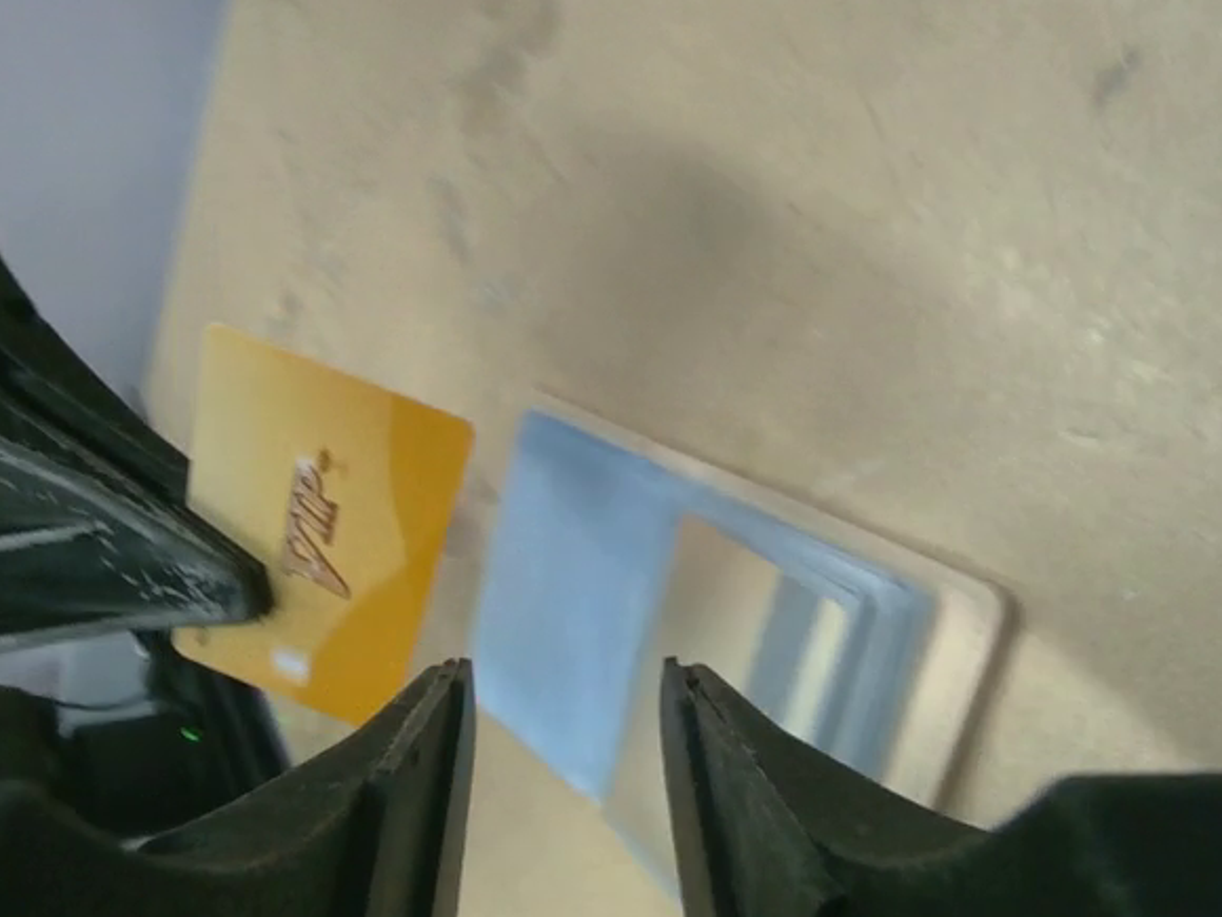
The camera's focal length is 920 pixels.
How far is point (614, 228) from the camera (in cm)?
26.1
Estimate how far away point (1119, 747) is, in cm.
15.9
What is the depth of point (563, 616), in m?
0.271
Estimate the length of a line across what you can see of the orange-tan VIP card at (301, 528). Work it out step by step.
True size ≈ 5.4 cm
Endpoints: (187, 495), (436, 568)
Size in the image = √((436 − 187)² + (568 − 495)²) = 259 px
